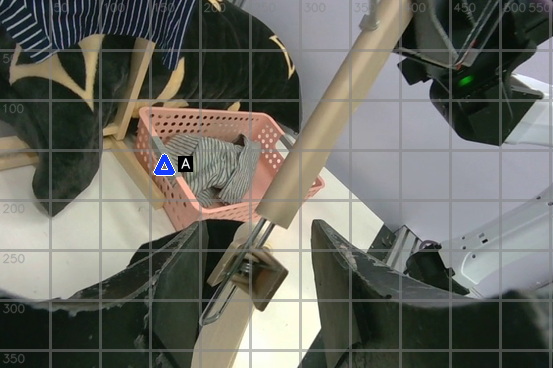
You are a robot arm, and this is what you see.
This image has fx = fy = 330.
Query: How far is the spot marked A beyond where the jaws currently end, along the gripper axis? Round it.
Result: Along the tool axis, the spot marked A sits beyond the tool tip by 23 cm.
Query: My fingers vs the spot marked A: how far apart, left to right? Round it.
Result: The TCP must translate sideways to align with the spot marked A, by 13 cm left.
